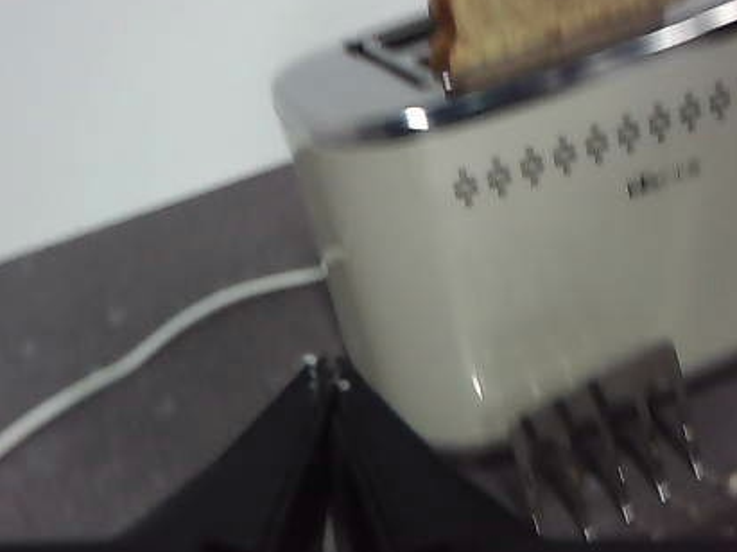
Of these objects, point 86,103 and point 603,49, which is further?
point 86,103

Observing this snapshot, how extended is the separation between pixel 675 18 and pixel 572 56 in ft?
0.144

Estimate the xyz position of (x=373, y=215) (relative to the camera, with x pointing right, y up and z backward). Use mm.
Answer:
(2, 23, -314)

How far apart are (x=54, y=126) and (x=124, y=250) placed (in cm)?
13.4

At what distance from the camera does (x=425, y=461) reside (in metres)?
0.097

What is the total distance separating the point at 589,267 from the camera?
0.333 meters

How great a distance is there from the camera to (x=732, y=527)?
0.331 meters

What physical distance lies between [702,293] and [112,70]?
553 mm

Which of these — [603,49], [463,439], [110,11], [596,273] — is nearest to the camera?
[603,49]

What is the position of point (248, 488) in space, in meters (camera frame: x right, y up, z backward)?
(-0.013, -0.023, -0.090)

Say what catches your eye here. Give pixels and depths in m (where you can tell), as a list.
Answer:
- white power cord (47,418)
- toaster (601,223): 0.325 m

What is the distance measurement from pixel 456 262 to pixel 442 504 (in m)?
0.234

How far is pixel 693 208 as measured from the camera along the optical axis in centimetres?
33.6

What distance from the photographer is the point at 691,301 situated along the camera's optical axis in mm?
358

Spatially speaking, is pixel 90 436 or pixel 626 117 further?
pixel 90 436

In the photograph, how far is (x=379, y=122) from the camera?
295 mm

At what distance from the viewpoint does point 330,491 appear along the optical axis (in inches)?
4.70

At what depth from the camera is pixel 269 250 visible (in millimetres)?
639
